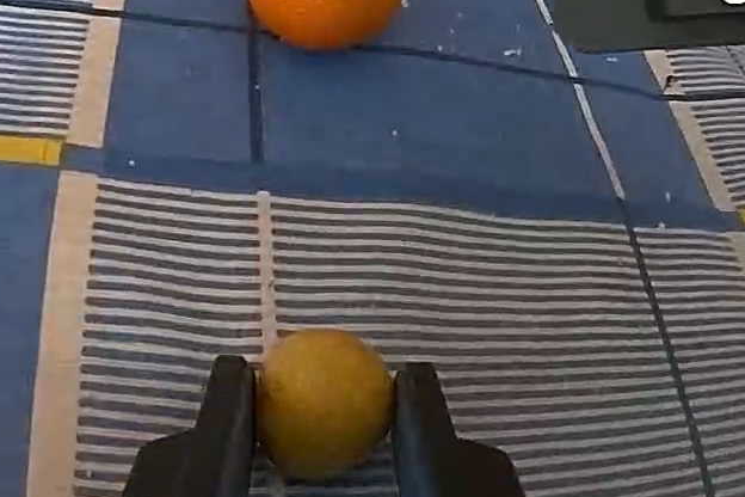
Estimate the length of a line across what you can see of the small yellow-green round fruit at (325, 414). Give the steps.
Physical size ~ 2.5 cm
Edges: (325, 327), (325, 479)
Size in the image = 479 - 327 = 152 px
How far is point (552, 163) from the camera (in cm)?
18.4
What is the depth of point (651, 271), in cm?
17.0
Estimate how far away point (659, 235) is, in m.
0.178
